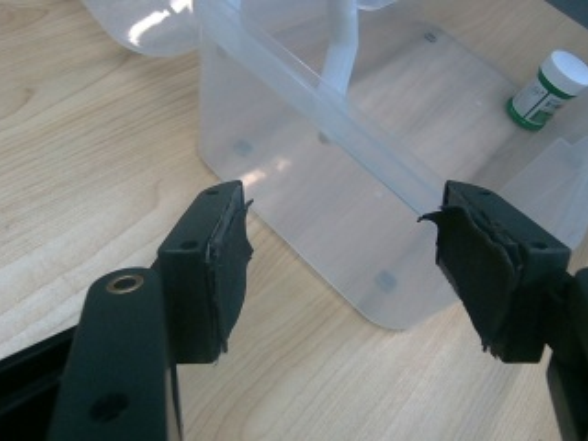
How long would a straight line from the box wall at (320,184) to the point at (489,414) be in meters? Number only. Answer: 0.150
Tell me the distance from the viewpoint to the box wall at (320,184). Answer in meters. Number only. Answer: 0.179
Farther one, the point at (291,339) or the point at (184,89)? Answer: point at (184,89)
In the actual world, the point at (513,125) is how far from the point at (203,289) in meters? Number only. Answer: 0.353
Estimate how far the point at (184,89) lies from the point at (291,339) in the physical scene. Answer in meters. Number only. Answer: 0.179
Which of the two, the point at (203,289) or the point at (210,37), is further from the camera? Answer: point at (210,37)
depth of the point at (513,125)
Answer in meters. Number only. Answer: 0.343
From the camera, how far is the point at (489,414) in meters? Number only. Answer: 0.203
